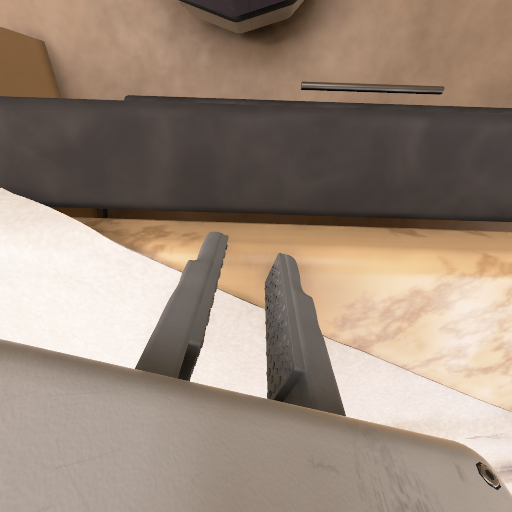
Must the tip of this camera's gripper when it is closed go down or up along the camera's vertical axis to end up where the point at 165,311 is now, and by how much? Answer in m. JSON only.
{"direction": "down", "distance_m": 0.021}

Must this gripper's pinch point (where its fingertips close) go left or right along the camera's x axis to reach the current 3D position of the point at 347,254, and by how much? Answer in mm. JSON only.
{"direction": "right", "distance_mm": 64}

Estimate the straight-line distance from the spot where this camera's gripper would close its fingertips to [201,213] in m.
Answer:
0.934

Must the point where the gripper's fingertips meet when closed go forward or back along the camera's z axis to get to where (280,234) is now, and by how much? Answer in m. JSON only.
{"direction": "forward", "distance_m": 0.030}

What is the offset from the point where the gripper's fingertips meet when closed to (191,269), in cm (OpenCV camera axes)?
(-2.0, 0.9, -5.5)

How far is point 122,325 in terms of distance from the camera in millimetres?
184

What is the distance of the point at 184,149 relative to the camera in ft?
0.585

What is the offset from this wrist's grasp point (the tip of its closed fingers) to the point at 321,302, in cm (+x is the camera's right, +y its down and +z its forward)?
(5.0, 3.7, 2.5)

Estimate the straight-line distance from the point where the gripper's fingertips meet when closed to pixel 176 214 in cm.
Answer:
96.9

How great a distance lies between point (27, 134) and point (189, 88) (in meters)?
0.798

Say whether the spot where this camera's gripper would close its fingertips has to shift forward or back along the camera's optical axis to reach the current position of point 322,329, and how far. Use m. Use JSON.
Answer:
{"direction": "forward", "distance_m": 0.038}

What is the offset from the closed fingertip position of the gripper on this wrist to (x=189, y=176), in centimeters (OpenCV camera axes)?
(-4.7, -5.6, 4.2)

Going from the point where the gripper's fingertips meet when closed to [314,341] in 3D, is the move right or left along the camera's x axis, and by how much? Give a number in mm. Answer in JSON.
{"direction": "right", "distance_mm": 24}

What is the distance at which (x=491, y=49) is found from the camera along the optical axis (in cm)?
75.4

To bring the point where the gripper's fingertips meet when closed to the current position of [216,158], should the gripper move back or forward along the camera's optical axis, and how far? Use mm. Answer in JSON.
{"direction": "forward", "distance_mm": 35}

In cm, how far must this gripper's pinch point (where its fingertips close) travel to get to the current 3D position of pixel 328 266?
5.4

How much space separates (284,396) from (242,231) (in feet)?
0.395

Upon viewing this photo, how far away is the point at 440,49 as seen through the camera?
0.756m

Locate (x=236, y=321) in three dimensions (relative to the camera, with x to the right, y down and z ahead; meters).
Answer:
(-0.014, 0.048, 0.179)

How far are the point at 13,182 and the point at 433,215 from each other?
33.7 cm
